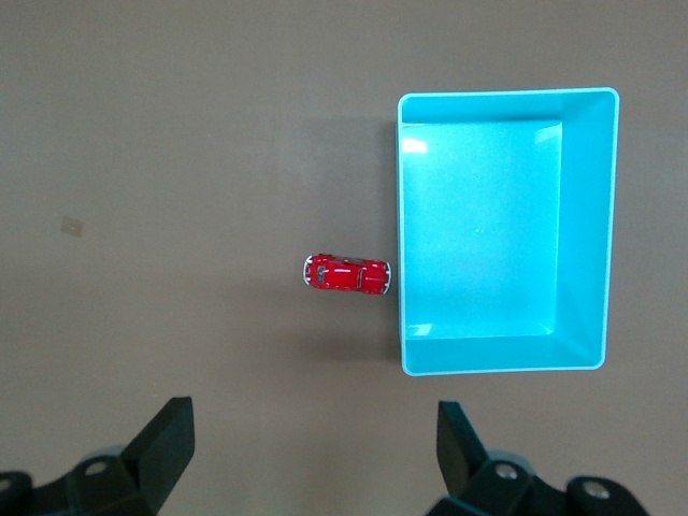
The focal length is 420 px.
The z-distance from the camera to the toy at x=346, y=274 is 53.1 cm.
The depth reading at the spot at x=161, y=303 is 58.0 cm.
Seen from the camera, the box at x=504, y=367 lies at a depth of 49.8 cm.
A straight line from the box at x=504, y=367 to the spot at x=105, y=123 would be 59.8 cm long.
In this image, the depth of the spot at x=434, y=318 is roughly 58.4 cm.
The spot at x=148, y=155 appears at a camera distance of 55.2 cm.
